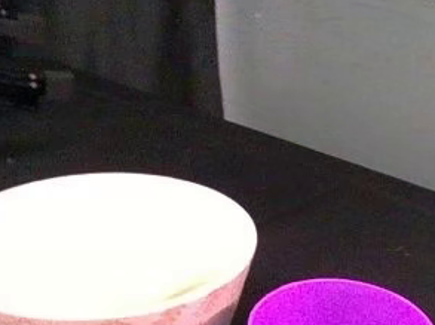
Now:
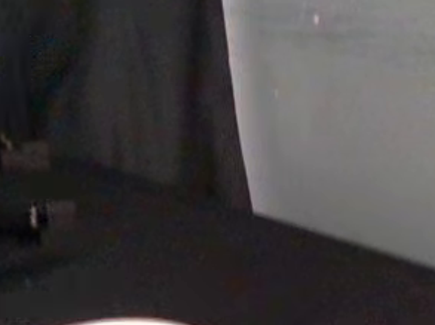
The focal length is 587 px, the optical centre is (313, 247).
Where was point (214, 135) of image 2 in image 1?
[193, 53]
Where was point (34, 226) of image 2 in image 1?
[34, 87]
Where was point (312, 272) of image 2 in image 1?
[294, 176]
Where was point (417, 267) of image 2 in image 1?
[394, 180]
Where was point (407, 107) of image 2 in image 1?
[388, 41]
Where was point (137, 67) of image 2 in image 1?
out of view
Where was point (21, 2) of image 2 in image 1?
out of view
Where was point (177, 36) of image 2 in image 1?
out of view
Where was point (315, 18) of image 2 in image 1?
out of view
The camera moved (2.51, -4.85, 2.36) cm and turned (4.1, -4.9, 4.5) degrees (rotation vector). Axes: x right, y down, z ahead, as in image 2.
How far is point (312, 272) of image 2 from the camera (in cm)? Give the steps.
Same point in image 1: (294, 176)
Lens distortion: small
Corrected for the turn = (294, 176) rotated by (-4.1, 4.9, -4.5) degrees = (340, 218)
Shift in y = 218 − 272 = -54 px
Pixels from centre = 218 − 247 = -29 px
Depth = (focal length × move down − pixels from centre × move ahead) ÷ shift = (587 × (-4.85) − (-29) × 2.36) ÷ (-54) = (-2846.95 − (-68.44)) ÷ (-54) = -2778.51 ÷ (-54) = 51.5 cm
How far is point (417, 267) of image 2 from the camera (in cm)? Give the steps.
Same point in image 1: (394, 180)
Lens distortion: small
Corrected for the turn = (394, 180) rotated by (-4.1, 4.9, -4.5) degrees = (441, 213)
Shift in y = 213 − 267 = -54 px
Pixels from centre = 213 − 247 = -34 px
Depth = (focal length × move down − pixels from centre × move ahead) ÷ shift = (587 × (-4.85) − (-34) × 2.36) ÷ (-54) = (-2846.95 − (-80.24)) ÷ (-54) = -2766.71 ÷ (-54) = 51.2 cm
